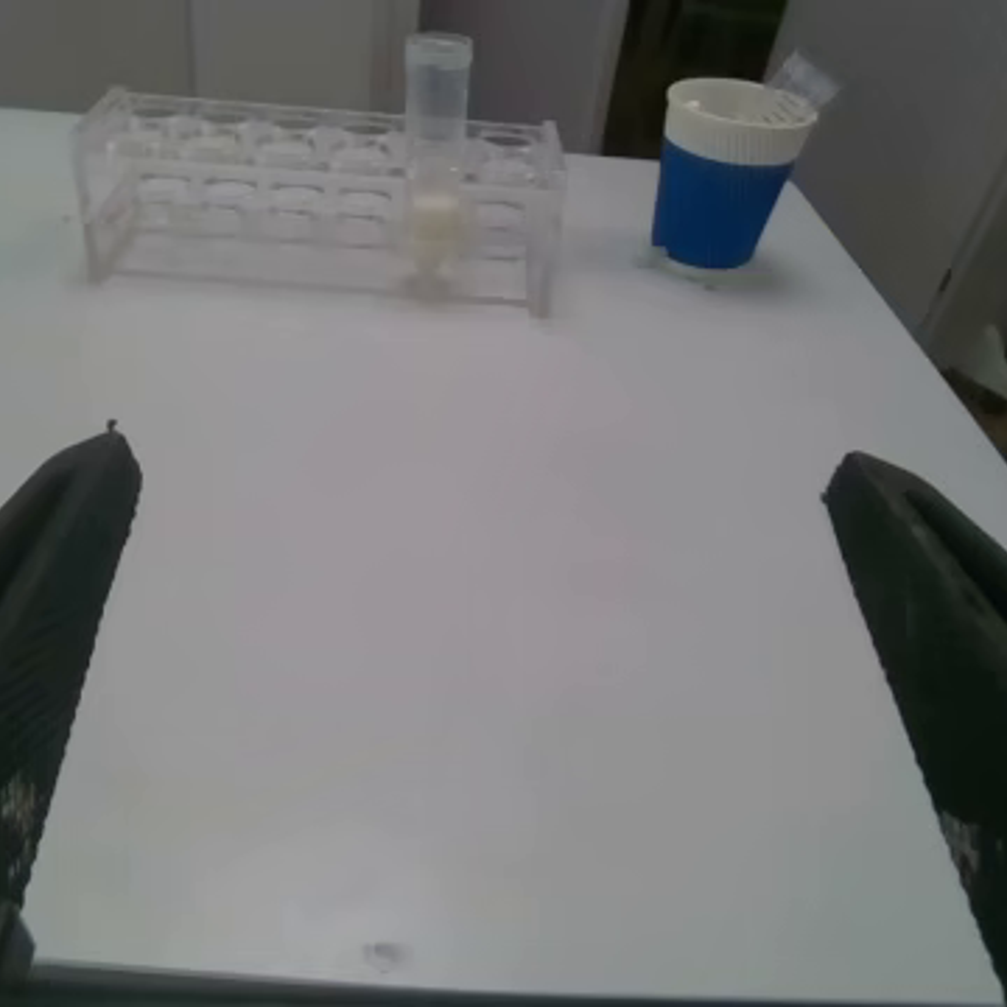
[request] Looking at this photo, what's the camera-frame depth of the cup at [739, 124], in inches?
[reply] 17.7in
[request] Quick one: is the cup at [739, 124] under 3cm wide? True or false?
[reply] false
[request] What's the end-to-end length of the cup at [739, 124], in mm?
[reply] 101mm
